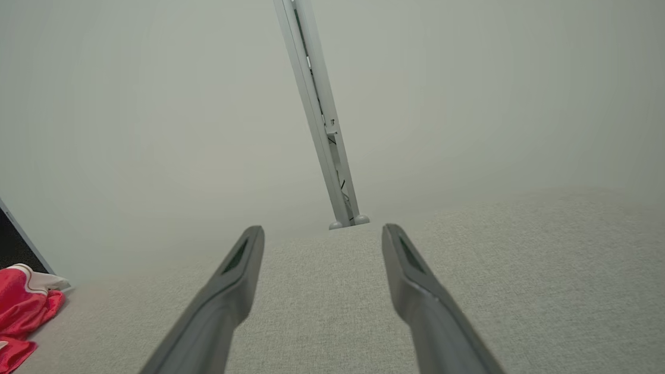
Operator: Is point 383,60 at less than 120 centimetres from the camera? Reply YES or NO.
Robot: YES
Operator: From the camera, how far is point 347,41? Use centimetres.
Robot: 59.3
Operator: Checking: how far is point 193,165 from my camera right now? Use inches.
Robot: 27.9
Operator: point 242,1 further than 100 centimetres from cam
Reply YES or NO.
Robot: NO
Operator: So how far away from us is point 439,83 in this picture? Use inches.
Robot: 24.3
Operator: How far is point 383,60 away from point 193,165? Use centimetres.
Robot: 50.5
